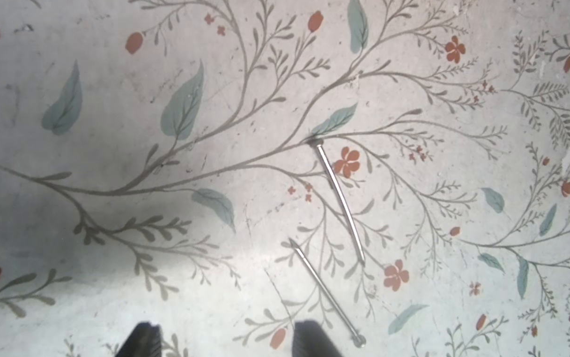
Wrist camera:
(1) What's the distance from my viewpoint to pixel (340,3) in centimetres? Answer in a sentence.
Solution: Pixel (340,3) sits 15.3 cm from the camera.
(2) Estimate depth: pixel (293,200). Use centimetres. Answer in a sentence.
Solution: From the viewpoint of this photo, pixel (293,200) is 16.0 cm away.
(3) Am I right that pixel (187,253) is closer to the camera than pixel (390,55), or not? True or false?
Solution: true
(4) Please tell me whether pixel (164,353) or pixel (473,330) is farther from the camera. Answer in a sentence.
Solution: Seen from the camera, of pixel (164,353) and pixel (473,330) the further one is pixel (473,330).
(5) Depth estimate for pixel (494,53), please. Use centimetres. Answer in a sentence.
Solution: The distance from the camera to pixel (494,53) is 20.9 cm.
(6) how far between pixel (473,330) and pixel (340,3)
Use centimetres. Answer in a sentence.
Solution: Pixel (473,330) and pixel (340,3) sit about 21.6 cm from each other.
